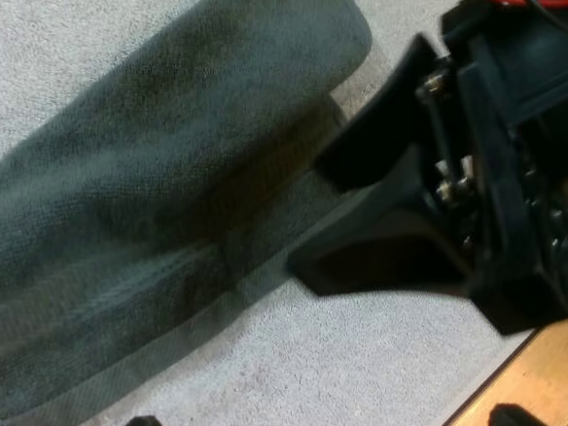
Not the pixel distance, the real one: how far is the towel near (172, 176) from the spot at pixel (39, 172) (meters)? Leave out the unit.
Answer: 0.06
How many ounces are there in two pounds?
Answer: There are 32 ounces in two pounds.
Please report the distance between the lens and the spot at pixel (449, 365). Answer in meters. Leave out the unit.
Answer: 0.38
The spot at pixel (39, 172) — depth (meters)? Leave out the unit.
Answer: 0.28
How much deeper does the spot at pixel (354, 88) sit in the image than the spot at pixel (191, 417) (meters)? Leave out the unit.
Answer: 0.11
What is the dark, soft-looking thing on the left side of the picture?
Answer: It is a dark grey-green towel.
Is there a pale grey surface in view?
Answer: Yes, there is.
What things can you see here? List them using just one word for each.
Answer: Towel, mat, gripper, wood
